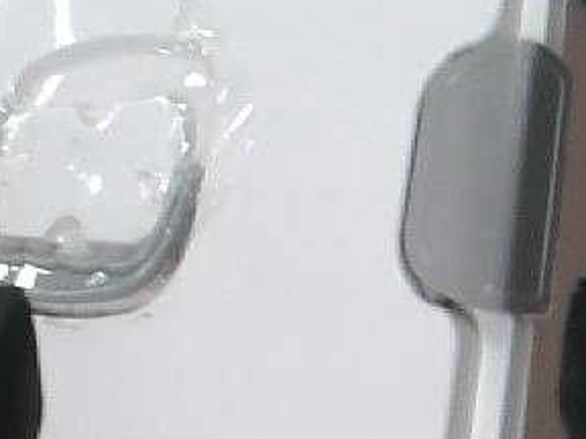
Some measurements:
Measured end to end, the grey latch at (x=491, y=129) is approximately 7cm.
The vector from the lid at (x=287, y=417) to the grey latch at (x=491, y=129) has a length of 9cm.
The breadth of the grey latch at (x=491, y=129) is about 4cm.
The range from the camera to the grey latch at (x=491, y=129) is 25cm.
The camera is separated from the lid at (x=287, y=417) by 26cm.
